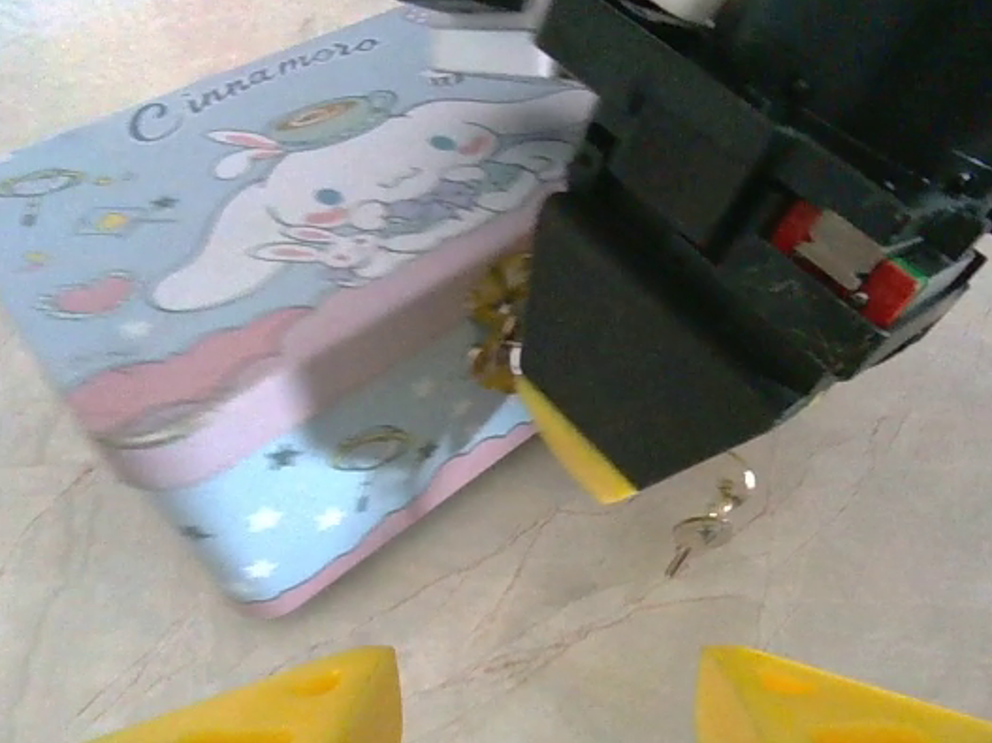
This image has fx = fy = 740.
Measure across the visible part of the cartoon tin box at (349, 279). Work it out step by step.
Physical span ≈ 14.0 cm
Edges: (205, 80), (487, 468)
Span in pixels = √((487 − 205)² + (468 − 80)²) = 480 px
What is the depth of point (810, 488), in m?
0.226
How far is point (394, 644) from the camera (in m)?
0.194
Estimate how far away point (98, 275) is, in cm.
16.2
